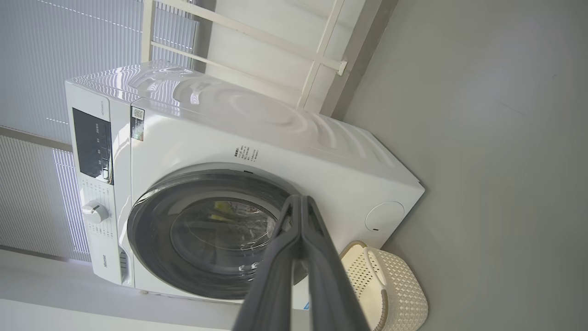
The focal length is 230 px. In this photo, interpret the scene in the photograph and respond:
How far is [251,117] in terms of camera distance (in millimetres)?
531

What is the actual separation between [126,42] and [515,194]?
1517mm

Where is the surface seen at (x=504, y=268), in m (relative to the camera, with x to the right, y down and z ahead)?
(0.352, 0.174, 0.360)

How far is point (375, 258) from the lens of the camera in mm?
490

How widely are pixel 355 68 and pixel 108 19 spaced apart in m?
1.20

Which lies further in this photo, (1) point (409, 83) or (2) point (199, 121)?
(1) point (409, 83)

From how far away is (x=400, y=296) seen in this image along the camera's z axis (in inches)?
17.20

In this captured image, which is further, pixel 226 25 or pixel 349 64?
pixel 349 64

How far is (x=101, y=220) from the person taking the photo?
0.51 metres

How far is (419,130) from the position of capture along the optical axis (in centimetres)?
65.5

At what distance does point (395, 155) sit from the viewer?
728 mm

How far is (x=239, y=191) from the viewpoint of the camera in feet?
1.49

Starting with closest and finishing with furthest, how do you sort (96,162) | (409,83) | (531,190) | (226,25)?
1. (531,190)
2. (96,162)
3. (409,83)
4. (226,25)

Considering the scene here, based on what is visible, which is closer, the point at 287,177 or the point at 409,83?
the point at 287,177

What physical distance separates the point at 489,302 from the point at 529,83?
0.40 meters

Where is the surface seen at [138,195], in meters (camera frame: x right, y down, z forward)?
(-0.334, 0.069, 0.483)

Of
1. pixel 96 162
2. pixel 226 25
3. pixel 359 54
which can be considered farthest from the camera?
pixel 359 54

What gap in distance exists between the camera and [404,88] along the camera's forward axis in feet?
2.56

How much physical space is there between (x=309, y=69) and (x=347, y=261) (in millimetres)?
889

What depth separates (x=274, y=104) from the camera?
67.4cm

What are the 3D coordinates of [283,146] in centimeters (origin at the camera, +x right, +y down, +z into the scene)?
(-2.0, -3.4, 45.8)

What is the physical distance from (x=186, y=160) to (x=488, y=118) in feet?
2.05

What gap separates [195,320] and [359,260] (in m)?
1.57
